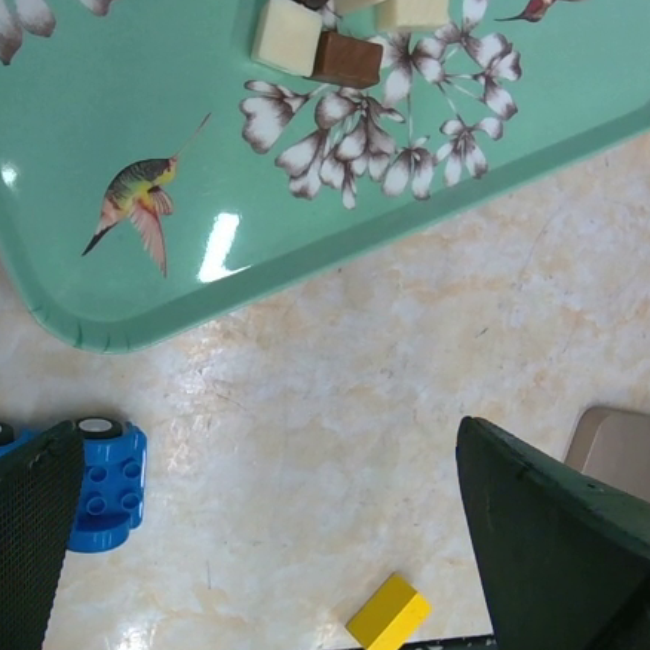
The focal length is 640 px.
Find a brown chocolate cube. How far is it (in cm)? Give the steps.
Location: (349, 58)
Opposite edges: (343, 85), (354, 39)
Span in pixels = sqrt((354 - 343)^2 + (85 - 39)^2) = 47 px
True span ≈ 2.1 cm
Depth = focal length * true span / span in pixels = 640 * 2.1 / 47 = 28.6 cm
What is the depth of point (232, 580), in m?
0.374
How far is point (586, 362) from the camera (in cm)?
47.1
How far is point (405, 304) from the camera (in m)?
0.378
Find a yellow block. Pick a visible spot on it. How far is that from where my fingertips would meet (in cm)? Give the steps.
Where the fingertips would meet: pixel (270, 435), depth ≈ 14.9 cm
Yellow block: pixel (392, 615), depth ≈ 41.5 cm
Ahead = object depth - fingertip depth = 41.5 - 14.9 = 26.6 cm
Right of the fingertips ≈ 7.9 cm
Down from the fingertips ≈ 15.1 cm
Distance = sqrt(ahead^2 + right^2 + down^2) = sqrt(26.6^2 + 7.9^2 + 15.1^2) = 31.6 cm
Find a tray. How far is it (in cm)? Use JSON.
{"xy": [309, 177], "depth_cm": 32.2}
